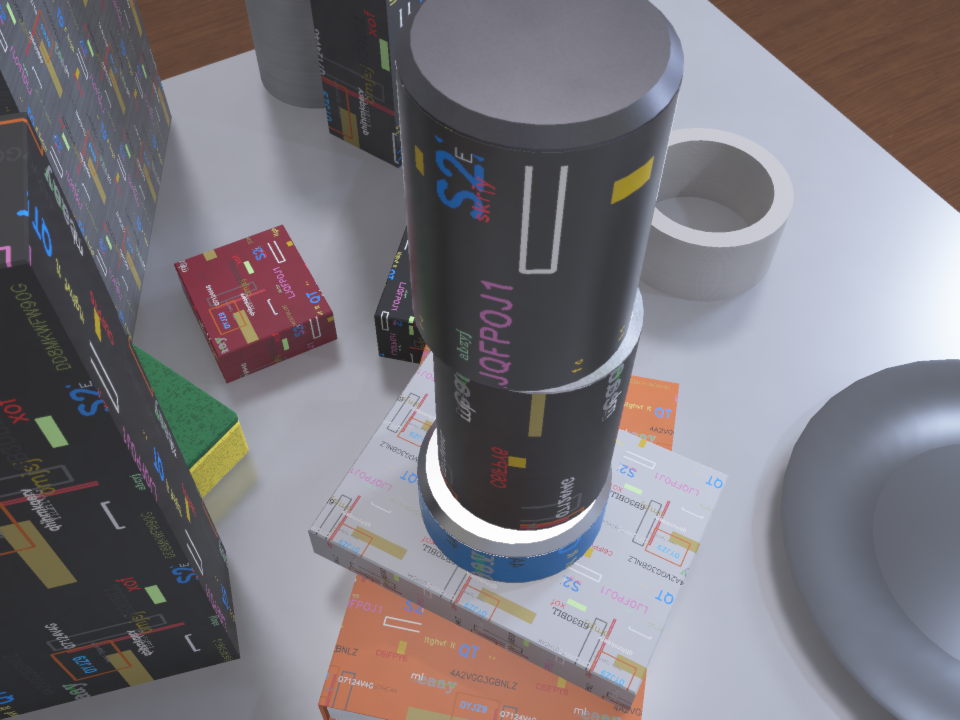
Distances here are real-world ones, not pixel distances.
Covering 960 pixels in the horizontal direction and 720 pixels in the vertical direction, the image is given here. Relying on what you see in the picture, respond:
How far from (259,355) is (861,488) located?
0.33 metres

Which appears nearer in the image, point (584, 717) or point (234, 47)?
point (584, 717)

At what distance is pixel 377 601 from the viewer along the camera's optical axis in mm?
461

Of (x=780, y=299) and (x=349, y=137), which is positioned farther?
(x=349, y=137)

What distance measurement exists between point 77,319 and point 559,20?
155mm

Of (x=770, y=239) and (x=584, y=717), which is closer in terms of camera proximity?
(x=584, y=717)

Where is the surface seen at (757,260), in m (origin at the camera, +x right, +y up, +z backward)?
(0.160, 0.057, -0.581)

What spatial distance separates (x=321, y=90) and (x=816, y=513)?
1.376 feet

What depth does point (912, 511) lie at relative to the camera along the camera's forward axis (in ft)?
1.69

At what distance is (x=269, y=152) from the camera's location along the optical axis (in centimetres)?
67.0

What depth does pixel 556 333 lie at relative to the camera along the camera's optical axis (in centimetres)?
29.7

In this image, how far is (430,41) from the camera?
0.833ft

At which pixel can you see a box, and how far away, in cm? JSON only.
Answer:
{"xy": [256, 302], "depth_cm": 56.2}

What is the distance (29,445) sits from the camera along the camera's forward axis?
301 millimetres

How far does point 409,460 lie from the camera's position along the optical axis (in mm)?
476

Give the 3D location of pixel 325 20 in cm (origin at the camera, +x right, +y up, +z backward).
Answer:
(-9.2, 20.3, -60.2)

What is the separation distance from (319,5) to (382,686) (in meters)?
0.39

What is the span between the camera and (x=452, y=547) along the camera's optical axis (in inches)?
16.90
